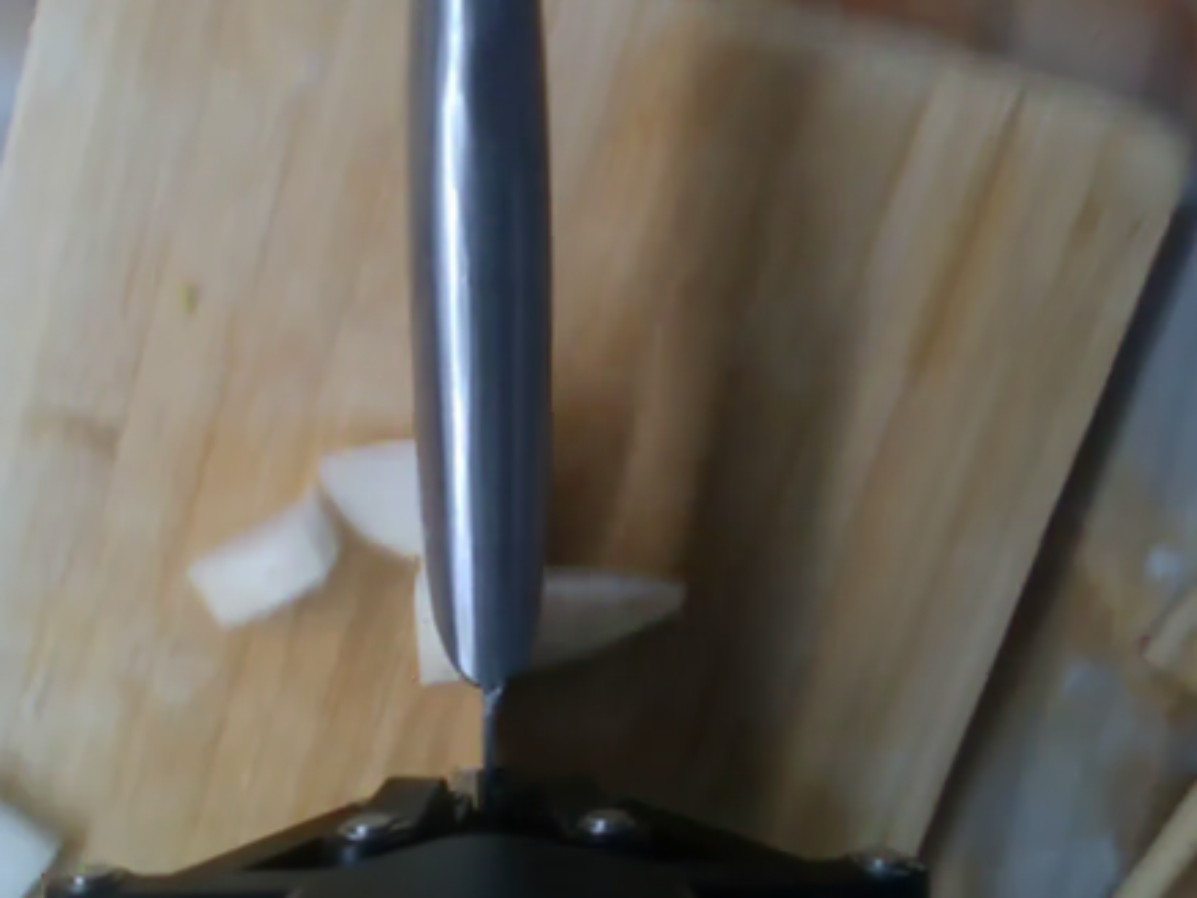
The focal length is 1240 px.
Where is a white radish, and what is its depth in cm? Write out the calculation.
Position in the image: (267, 567)
Opposite edges: (207, 602), (336, 529)
Size in pixels = sqrt((336 - 207)**2 + (602 - 529)**2) = 148 px
Actual size ~ 3.2 cm
Depth = focal length * actual size / size in pixels = 1240 * 3.2 / 148 = 26.8 cm
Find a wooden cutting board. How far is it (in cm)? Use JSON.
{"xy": [866, 210], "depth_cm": 25.8}
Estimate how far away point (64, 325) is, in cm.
26.5
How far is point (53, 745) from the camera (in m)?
0.28
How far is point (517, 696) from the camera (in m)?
0.28
